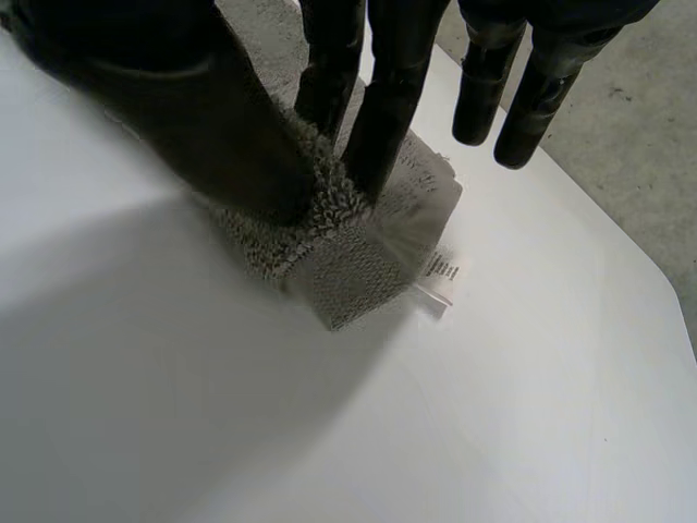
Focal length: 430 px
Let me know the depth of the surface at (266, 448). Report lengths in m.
0.146 metres

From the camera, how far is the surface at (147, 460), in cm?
12.7 centimetres

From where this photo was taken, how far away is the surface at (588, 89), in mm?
549 millimetres

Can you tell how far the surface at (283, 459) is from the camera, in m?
0.147 metres

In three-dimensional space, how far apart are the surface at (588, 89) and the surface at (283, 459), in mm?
597 millimetres

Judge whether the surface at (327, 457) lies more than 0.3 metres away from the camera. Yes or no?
No

